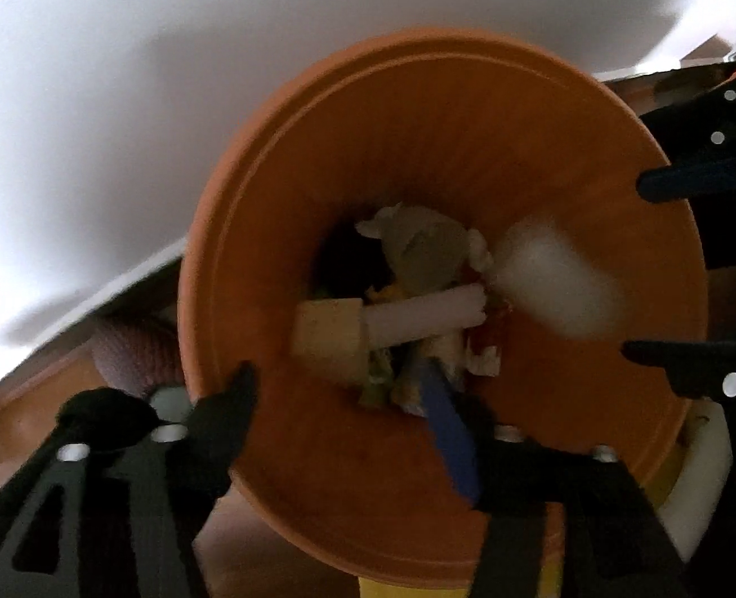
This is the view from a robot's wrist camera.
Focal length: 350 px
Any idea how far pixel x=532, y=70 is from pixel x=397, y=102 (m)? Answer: 0.063m
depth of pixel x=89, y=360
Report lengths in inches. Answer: 12.5in
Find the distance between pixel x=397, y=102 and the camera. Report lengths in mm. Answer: 132mm
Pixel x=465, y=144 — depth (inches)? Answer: 7.3in
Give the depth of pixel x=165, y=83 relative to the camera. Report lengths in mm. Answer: 102mm
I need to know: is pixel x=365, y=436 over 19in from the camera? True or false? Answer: false
